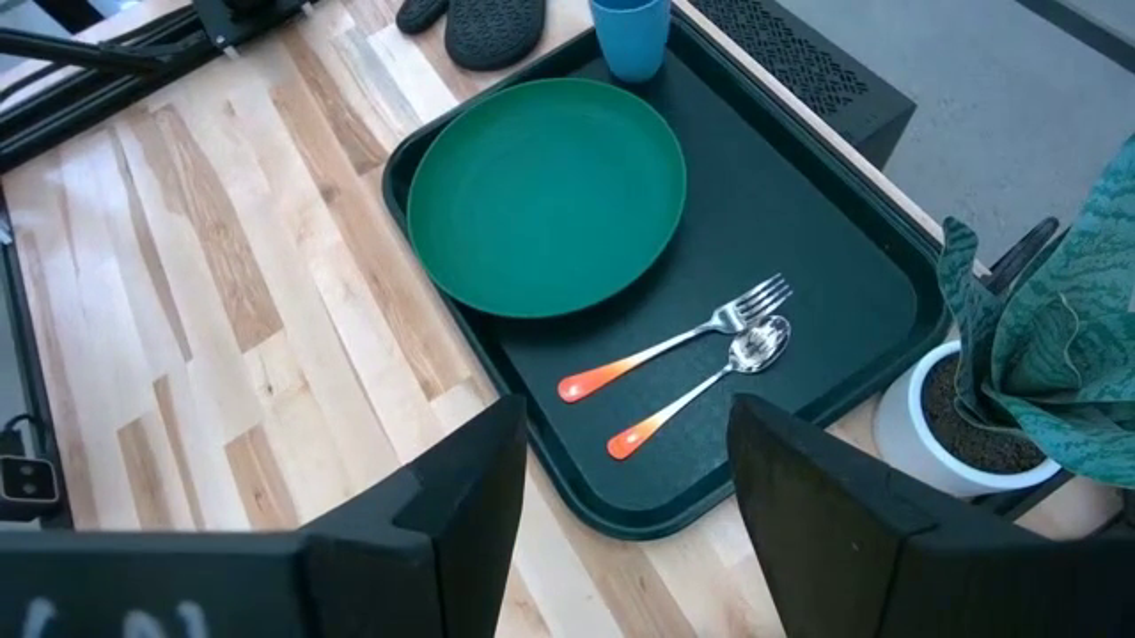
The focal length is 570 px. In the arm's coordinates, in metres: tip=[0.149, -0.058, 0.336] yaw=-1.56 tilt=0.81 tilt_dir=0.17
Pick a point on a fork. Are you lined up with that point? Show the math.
Fork: pixel (763, 300)
Going straight down, the gripper lands at: (659, 544)
Offset right in the image ≈ 0.097 m
Offset up in the image ≈ 0.192 m
Image right, in the arm's axes = (cos(yaw), sin(yaw)) = (cos(-1.56), sin(-1.56)) = (0.011, -1.000)
Image up, in the arm's axes = (-sin(yaw), cos(yaw)) = (1.000, 0.011)
Move = offset right × image right + offset up × image up = 0.097 × (0.011, -1.000) + 0.192 × (1.000, 0.011) = (0.193, -0.095) m
Goal = tip + move = (0.149, -0.058) + (0.193, -0.095) = (0.342, -0.153) m
Distance to move = √(0.193² + (-0.095)²) = 0.215 m
Lined up (within 0.02 m)? 0.215 ≥ 0.02, so no
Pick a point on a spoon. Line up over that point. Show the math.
Spoon: pixel (758, 344)
Going straight down, the gripper lands at: (659, 544)
Offset right in the image ≈ 0.088 m
Offset up in the image ≈ 0.152 m
Image right, in the arm's axes = (cos(yaw), sin(yaw)) = (cos(-1.56), sin(-1.56)) = (0.011, -1.000)
Image up, in the arm's axes = (-sin(yaw), cos(yaw)) = (1.000, 0.011)
Move = offset right × image right + offset up × image up = 0.088 × (0.011, -1.000) + 0.152 × (1.000, 0.011) = (0.153, -0.086) m
Goal = tip + move = (0.149, -0.058) + (0.153, -0.086) = (0.302, -0.144) m
Distance to move = √(0.153² + (-0.086)²) = 0.176 m
Lined up already (within 0.02 m)? 0.176 ≥ 0.02, so no
